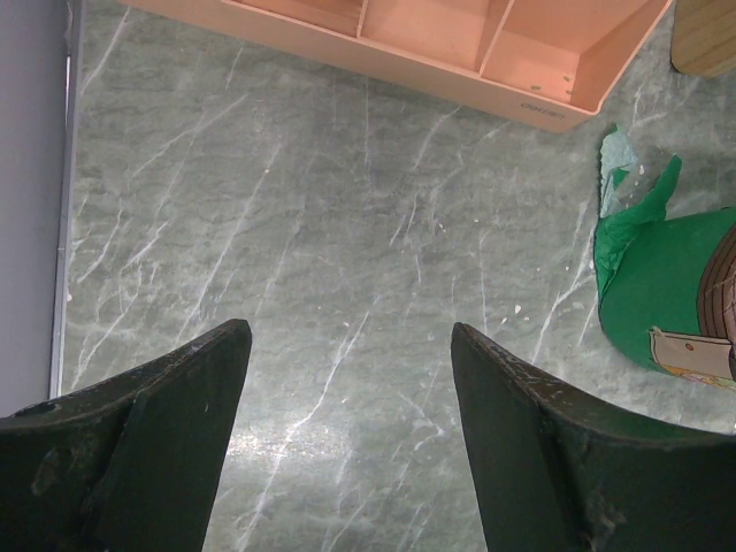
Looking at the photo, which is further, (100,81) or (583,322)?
(583,322)

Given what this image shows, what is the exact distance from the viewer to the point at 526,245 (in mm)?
332

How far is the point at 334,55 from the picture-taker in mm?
296

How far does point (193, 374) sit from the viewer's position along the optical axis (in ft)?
0.330

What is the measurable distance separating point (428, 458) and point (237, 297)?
179 millimetres

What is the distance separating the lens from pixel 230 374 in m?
0.127

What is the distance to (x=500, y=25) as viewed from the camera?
0.871 ft

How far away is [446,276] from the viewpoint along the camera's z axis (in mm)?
325

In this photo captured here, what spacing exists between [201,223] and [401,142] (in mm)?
150

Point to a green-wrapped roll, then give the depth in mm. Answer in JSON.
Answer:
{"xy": [656, 289], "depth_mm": 287}

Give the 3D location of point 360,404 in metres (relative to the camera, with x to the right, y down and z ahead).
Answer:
(-0.004, 0.089, 0.320)

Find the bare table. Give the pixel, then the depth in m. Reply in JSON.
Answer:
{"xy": [289, 207], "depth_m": 0.310}

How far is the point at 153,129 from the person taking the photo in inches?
11.74

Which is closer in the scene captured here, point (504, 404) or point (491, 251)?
point (504, 404)

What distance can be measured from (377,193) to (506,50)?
142 mm

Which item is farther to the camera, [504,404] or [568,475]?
[504,404]

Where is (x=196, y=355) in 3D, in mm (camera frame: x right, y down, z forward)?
(-40, 18, 105)

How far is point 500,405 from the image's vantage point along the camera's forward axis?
0.338 feet

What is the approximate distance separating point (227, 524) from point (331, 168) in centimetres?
25.8

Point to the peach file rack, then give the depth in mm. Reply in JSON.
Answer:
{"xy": [460, 47], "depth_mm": 295}
